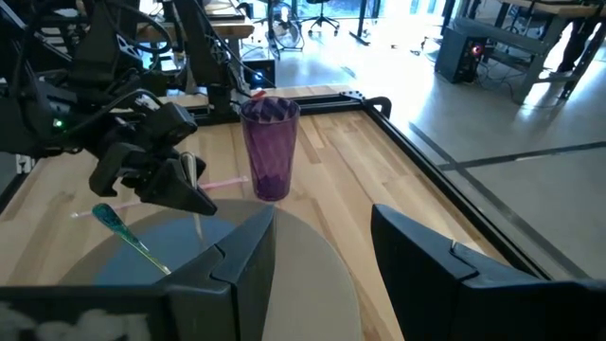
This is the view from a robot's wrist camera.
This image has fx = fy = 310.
If the purple cup were turned to face away from the teal handle, which way would it face in the image, right or left?
A: left B: right
B: right
If a banner gradually covered the image from the top down, which of the purple cup or the teal handle would be hidden first?
A: the teal handle B: the purple cup
B: the purple cup
If this photo were printed on thin paper and viewed from the back against a light, which side would the teal handle be on, left or right?
A: right B: left
A: right
With a gradient filter shading the lower part of the frame, which of the teal handle or the purple cup receives heavier shading?
A: the purple cup B: the teal handle
B: the teal handle
